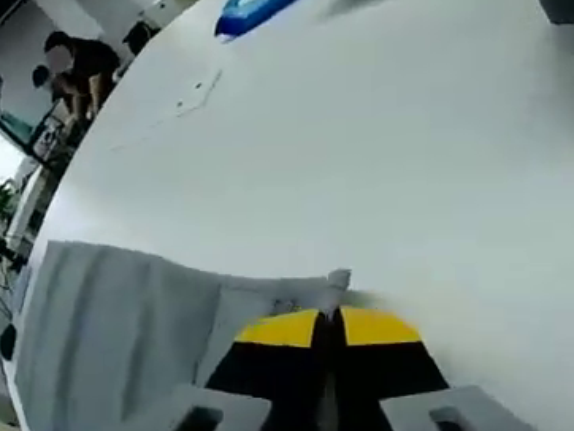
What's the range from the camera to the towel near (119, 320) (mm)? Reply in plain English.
In this image, the depth of the towel near (119, 320) is roughly 258mm.

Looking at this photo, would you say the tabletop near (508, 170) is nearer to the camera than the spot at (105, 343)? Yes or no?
Yes

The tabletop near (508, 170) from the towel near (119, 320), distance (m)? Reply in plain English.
The distance of the tabletop near (508, 170) from the towel near (119, 320) is about 0.298m.

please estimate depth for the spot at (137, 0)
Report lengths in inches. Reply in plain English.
From where the picture was taken, the spot at (137, 0) is about 141.6in away.

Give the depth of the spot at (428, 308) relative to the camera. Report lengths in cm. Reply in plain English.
The range from the camera to the spot at (428, 308) is 11.9cm.

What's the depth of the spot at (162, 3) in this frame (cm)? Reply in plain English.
In camera coordinates, the spot at (162, 3) has a depth of 269.6cm.

